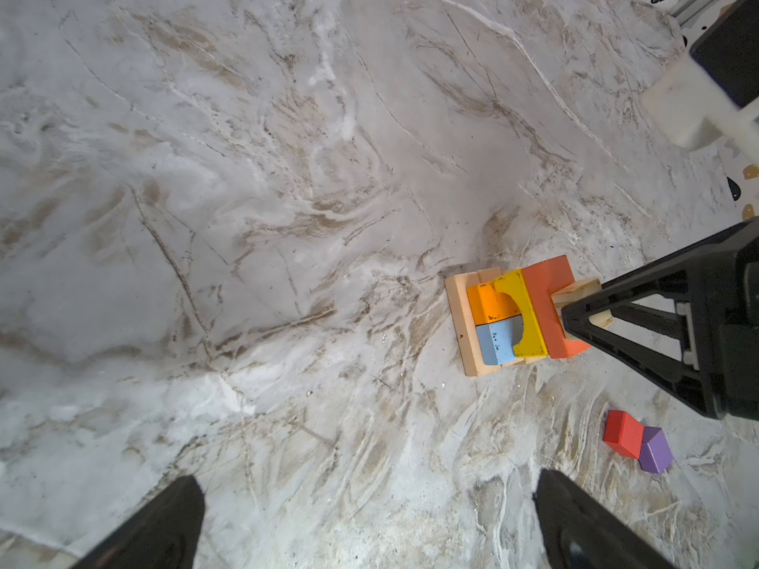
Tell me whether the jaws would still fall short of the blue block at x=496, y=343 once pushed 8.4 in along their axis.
nope
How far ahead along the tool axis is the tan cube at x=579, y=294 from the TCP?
Around 12.5 cm forward.
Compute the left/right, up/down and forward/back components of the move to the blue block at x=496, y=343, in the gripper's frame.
Shift 9.3 cm right, 5.1 cm down and 15.0 cm forward.
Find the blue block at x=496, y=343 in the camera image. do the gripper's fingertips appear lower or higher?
In the camera image, the gripper's fingertips appear lower than the blue block at x=496, y=343.
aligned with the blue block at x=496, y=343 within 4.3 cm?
nope
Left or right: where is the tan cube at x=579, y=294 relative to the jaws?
Confirmed: right.
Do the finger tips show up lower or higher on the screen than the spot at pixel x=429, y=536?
In the photo, the finger tips appear higher than the spot at pixel x=429, y=536.
